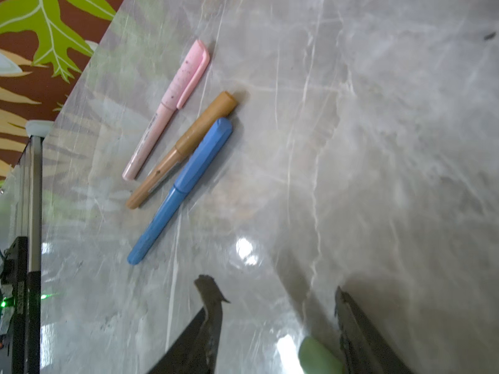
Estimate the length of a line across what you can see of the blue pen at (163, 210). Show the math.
Physical size ≈ 13.8 cm
Endpoints: (128, 261), (228, 120)
Size in the image = √((228 − 128)² + (261 − 120)²) = 173 px
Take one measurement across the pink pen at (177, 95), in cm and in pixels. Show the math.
Physical size ≈ 13.5 cm
Endpoints: (129, 180), (205, 46)
Size in the image = √((205 − 129)² + (180 − 46)²) = 154 px
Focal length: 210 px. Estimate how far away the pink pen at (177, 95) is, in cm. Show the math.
Distance = focal length × physical size ÷ size in the image = 210 × 13.5 ÷ 154 = 18.4 cm
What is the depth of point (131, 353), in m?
0.169
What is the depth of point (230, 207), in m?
0.141
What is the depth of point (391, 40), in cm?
10.6
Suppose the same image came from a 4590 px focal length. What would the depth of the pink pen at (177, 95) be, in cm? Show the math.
Distance = focal length × physical size ÷ size in the image = 4590 × 13.5 ÷ 154 = 402.4 cm
